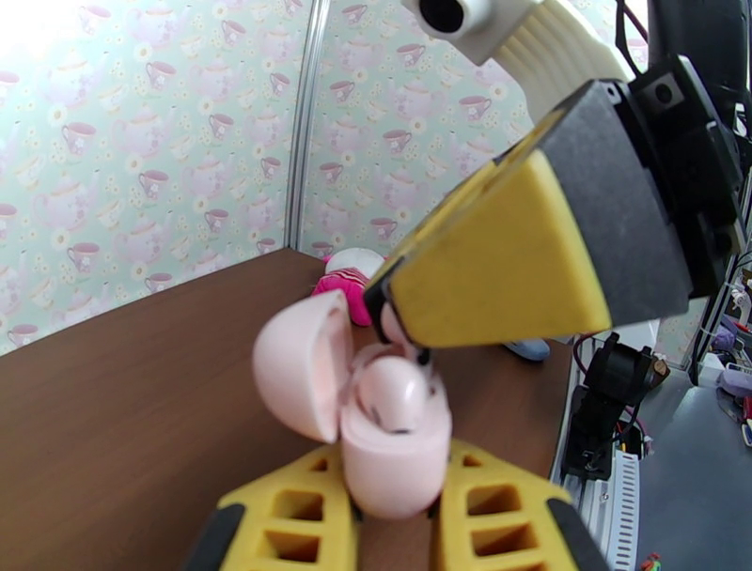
First claim: the pink-and-white striped plush toy is not nearer the camera than the white earbud at (x=393, y=385). Second claim: the white earbud at (x=393, y=385) is not nearer the camera than the pink-and-white striped plush toy. Which is mistaken, the first claim or the second claim?
The second claim.

With a gradient filter shading the upper part of the frame, which of the white earbud at (x=393, y=385) or the pink-and-white striped plush toy receives heavier shading?
The pink-and-white striped plush toy.

